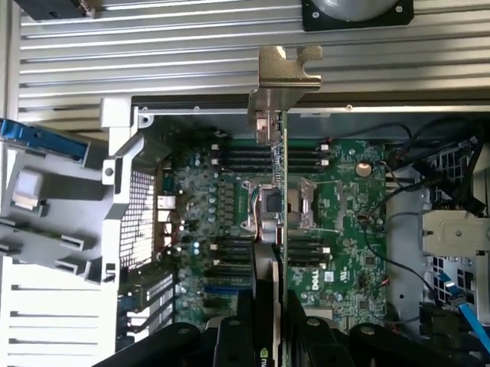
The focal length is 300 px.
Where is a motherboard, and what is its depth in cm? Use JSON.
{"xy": [218, 180], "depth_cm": 42.4}
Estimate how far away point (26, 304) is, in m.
0.461
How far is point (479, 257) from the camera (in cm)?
31.4
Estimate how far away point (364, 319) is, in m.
0.393
